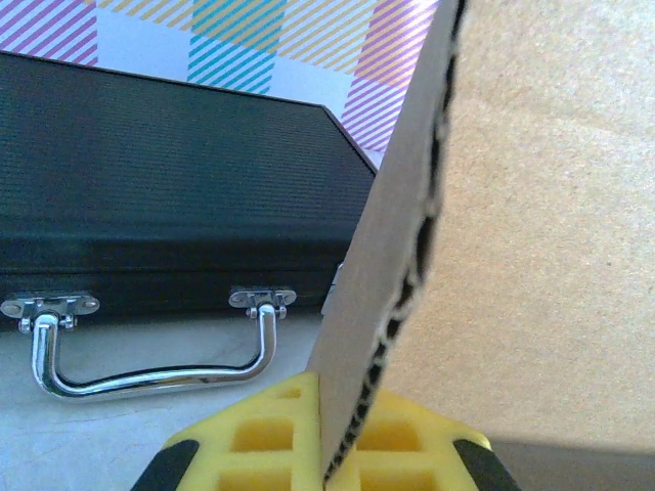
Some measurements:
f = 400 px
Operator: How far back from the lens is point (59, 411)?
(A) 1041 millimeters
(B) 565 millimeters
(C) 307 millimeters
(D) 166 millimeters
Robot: D
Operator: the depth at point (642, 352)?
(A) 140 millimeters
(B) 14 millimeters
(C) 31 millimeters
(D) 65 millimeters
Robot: A
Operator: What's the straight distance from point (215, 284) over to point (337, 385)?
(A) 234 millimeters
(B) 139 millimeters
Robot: B
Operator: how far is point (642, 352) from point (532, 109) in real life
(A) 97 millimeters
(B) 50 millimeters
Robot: A
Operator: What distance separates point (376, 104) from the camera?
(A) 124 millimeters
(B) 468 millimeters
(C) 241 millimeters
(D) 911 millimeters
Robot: B
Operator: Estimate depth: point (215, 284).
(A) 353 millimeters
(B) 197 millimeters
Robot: B
